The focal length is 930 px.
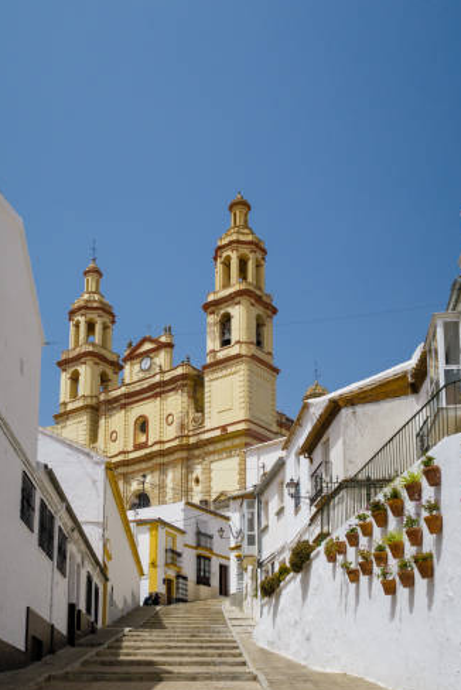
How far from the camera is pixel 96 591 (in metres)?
25.9

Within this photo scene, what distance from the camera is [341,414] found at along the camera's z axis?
64.4 feet

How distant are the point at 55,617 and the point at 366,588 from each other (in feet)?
22.9

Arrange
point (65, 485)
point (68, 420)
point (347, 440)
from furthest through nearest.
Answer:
point (68, 420) → point (65, 485) → point (347, 440)

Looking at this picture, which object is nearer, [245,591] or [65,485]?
[65,485]

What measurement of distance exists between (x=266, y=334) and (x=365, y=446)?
143 feet

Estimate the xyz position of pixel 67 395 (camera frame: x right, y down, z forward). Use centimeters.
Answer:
(-1224, 377, 6972)

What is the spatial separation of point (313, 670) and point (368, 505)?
133 inches

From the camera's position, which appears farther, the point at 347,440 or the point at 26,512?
the point at 347,440

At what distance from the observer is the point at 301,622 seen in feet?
58.9

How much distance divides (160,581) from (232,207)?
30.5 meters

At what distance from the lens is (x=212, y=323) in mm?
62905

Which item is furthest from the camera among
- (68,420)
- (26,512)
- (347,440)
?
(68,420)

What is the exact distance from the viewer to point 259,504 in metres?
30.9

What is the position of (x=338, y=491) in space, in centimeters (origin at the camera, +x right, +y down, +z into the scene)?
(201, 272, 1726)

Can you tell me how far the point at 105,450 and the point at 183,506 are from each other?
15.6 metres

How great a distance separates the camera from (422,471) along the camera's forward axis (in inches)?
438

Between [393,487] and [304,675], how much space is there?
12.7 feet

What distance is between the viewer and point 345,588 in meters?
15.0

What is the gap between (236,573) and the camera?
145ft

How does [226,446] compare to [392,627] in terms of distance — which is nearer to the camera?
[392,627]

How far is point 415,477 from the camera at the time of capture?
37.4 ft

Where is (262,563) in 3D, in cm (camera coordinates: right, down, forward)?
(100, 688, 2924)
